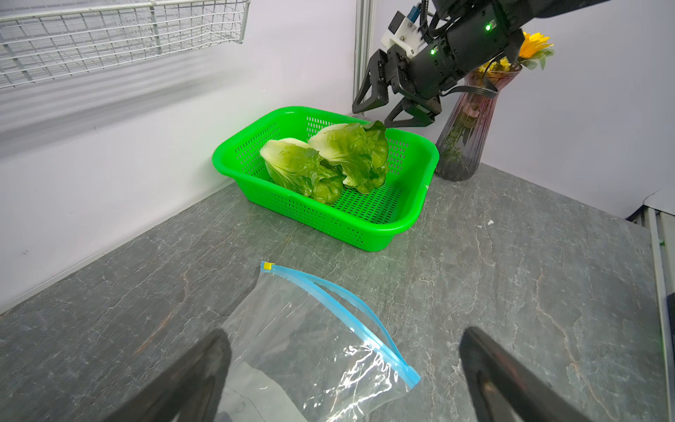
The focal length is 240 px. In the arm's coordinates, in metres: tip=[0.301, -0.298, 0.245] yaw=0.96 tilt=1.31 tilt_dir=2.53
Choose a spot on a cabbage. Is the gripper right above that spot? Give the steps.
Cabbage: at (296, 169)
Where the gripper would land: below the picture
Error right in the picture: about -0.076 m
Error up in the picture: about 0.308 m
Picture right, in the arm's axes = (cos(yaw), sin(yaw)) = (cos(0.96), sin(0.96)) = (0.574, 0.819)
Picture up, in the arm's axes = (-sin(yaw), cos(yaw)) = (-0.819, 0.574)
Move = error right * picture right + error up * picture up = -0.076 * (0.574, 0.819) + 0.308 * (-0.819, 0.574) = (-0.296, 0.115) m
Goal = tip + move = (0.301, -0.298) + (-0.296, 0.115) = (0.005, -0.183) m
Length of the move = sqrt((-0.296)^2 + 0.115^2) = 0.318 m
Lined up (within 0.02 m)? 0.318 >= 0.02, so no
